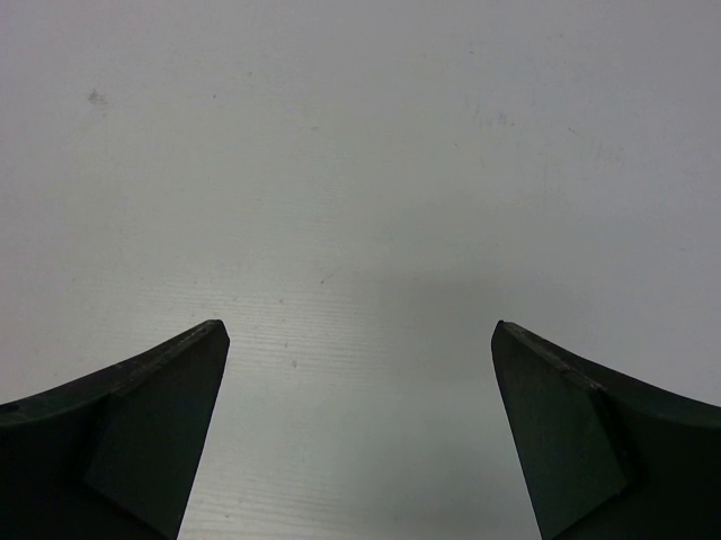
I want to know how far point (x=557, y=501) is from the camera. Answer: 3.9 inches
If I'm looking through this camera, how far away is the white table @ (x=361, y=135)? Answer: 15.5 inches
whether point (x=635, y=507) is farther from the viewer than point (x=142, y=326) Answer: no
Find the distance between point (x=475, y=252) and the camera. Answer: 14.4 inches
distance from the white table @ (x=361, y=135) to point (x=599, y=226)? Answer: 8.6 inches
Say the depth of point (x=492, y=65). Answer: 16.4 inches
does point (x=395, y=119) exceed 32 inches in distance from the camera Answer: no
